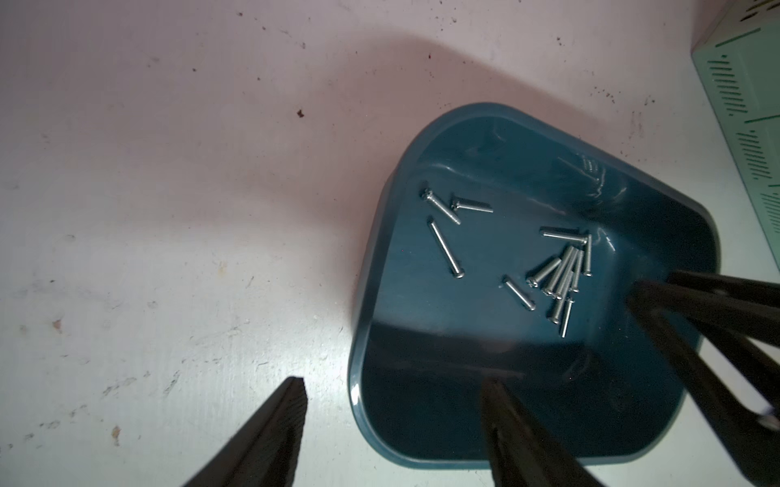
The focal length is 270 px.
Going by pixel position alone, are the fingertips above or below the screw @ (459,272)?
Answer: below
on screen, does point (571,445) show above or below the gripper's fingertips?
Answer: below
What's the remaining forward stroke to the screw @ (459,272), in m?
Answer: 0.102 meters
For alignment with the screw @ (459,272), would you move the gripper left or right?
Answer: right
